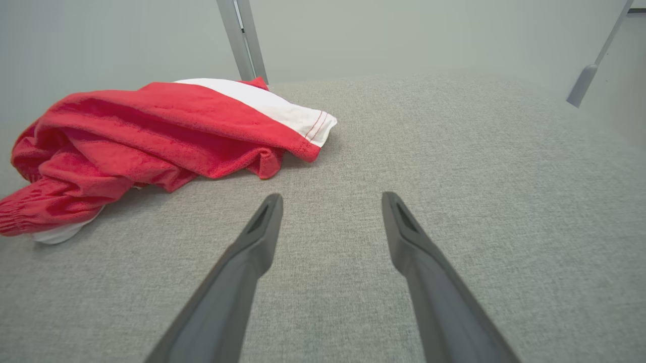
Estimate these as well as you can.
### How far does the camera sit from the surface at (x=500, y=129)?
The depth of the surface at (x=500, y=129) is 0.252 m.

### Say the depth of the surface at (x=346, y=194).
From the viewpoint of this photo, the surface at (x=346, y=194) is 0.199 m away.

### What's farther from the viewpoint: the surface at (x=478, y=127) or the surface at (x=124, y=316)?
Between the surface at (x=124, y=316) and the surface at (x=478, y=127), the one that lies farther from the camera is the surface at (x=478, y=127).

